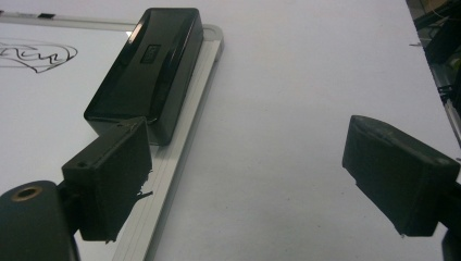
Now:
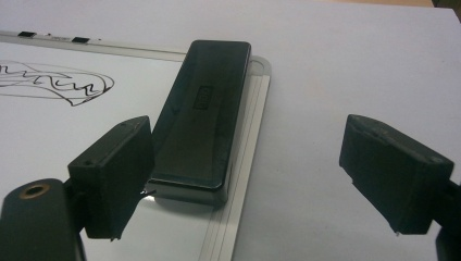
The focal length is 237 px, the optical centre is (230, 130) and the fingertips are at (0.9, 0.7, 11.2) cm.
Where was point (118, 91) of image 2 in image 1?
[81, 59]
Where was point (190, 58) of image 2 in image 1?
[142, 23]
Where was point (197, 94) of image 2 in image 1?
[145, 51]
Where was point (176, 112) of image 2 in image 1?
[125, 66]
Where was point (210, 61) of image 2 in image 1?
[159, 25]
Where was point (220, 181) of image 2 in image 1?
[156, 116]
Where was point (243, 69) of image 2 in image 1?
[188, 29]
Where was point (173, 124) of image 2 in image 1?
[120, 76]
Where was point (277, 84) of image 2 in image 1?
[229, 50]
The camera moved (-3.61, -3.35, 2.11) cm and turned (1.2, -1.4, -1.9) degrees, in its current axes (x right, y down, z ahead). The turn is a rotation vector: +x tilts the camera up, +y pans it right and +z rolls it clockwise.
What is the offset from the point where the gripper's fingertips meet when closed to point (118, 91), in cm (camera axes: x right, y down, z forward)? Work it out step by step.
In image 1: (81, 59)
Lens distortion: small
Corrected for the turn = (81, 59) rotated by (-1.2, 1.4, 1.9) degrees = (92, 61)
Disparity in y = 61 − 91 = -30 px
Pixels from centre = 61 − 130 = -69 px
Depth = (focal length × move down − pixels from centre × move ahead) / disparity = (237 × (-3.35) − (-69) × 2.11) / (-30) = (-793.95 − (-145.59)) / (-30) = -648.36 / (-30) = 21.6 cm
Right of the camera = (x − centre x) × depth / focal length = (118 − 230) × 21.6 / 237 = -10.2 cm
Down from the camera = (y − centre y) × depth / focal length = (91 − 130) × 21.6 / 237 = -3.6 cm
Offset = (right, down, depth) − fingertips = (-10.2, -3.6, 21.6) − (0.9, 0.7, 11.2) = (-11.1, -4.3, 10.4) cm
Between the fingers? no
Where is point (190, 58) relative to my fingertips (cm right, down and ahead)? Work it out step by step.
In image 1: (142, 23)
Lens distortion: small
Corrected for the turn = (142, 23) rotated by (-1.2, 1.4, 1.9) degrees = (153, 27)
Disparity in x = 153 − 190 = -37 px
Pixels from centre = 153 − 230 = -77 px
Depth = (focal length × move right − pixels from centre × move ahead) / disparity = (237 × (-3.61) − (-77) × 2.11) / (-37) = (-855.57 − (-162.47)) / (-37) = -693.1 / (-37) = 18.7 cm
Right of the camera = (x − centre x) × depth / focal length = (190 − 230) × 18.7 / 237 = -3.2 cm
Down from the camera = (y − centre y) × depth / focal length = (58 − 130) × 18.7 / 237 = -5.7 cm
Offset = (right, down, depth) − fingertips = (-3.2, -5.7, 18.7) − (0.9, 0.7, 11.2) = (-4.1, -6.4, 7.5) cm
Between the fingers? no
